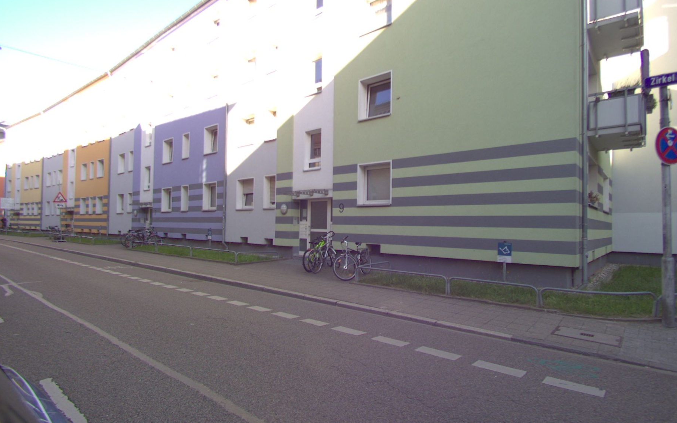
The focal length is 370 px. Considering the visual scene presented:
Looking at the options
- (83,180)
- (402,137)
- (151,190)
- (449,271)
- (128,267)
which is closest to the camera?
(449,271)

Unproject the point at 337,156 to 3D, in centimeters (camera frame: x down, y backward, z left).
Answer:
(-184, -1271, 5)

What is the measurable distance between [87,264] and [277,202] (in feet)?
24.6

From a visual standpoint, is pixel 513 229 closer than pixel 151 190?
Yes

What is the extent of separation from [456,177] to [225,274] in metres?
7.10

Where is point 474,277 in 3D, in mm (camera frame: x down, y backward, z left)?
(1673, -9727, -3525)

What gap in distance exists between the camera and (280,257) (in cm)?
1438

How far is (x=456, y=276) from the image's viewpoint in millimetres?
10046

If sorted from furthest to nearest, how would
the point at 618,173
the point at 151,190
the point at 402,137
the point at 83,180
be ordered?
the point at 83,180 > the point at 151,190 > the point at 618,173 > the point at 402,137

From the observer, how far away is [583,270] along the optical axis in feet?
28.3

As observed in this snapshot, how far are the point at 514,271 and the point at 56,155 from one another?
133 ft

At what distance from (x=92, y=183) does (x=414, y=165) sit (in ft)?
92.9

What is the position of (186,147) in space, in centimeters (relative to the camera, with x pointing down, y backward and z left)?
(-337, -2002, 831)

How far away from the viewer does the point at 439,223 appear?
10.2m

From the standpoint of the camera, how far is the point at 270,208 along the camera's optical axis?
606 inches

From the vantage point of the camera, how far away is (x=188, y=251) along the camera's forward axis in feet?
52.8

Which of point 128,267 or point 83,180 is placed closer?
point 128,267

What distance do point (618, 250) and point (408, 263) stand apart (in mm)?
10188

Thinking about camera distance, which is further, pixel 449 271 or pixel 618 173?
pixel 618 173

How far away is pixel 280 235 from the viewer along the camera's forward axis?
1441 cm

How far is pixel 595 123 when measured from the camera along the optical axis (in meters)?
9.51

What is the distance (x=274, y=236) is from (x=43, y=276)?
7.34 metres

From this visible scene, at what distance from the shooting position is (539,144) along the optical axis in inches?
344
